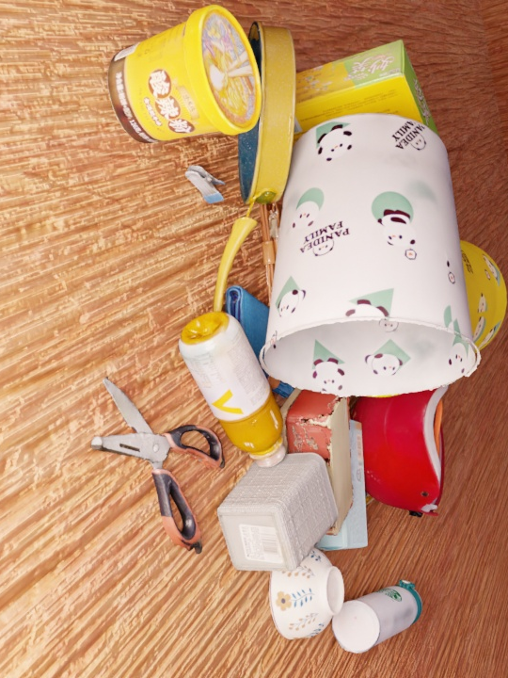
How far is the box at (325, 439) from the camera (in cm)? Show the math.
Edges: (322, 393), (328, 534)
Physical size ≈ 17.1 cm
Apparent size = √((328 − 322)² + (534 − 393)²) = 141 px
Focal length ≈ 860 px
Depth = focal length × physical size ÷ apparent size = 860 × 17.1 ÷ 141 = 104.3 cm
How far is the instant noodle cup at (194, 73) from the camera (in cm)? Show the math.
Edges: (107, 78), (260, 78)
Physical size ≈ 14.8 cm
Apparent size = 260 − 107 = 153 px
Depth = focal length × physical size ÷ apparent size = 860 × 14.8 ÷ 153 = 83.2 cm
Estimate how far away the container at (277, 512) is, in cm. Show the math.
Edges: (216, 511), (337, 511)
Physical size ≈ 13.2 cm
Apparent size = 337 − 216 = 121 px
Depth = focal length × physical size ÷ apparent size = 860 × 13.2 ÷ 121 = 93.8 cm
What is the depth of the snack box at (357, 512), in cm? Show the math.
Edges: (358, 422), (323, 550)
Physical size ≈ 17.8 cm
Apparent size = √((358 − 323)² + (550 − 422)²) = 133 px
Depth = focal length × physical size ÷ apparent size = 860 × 17.8 ÷ 133 = 115.1 cm
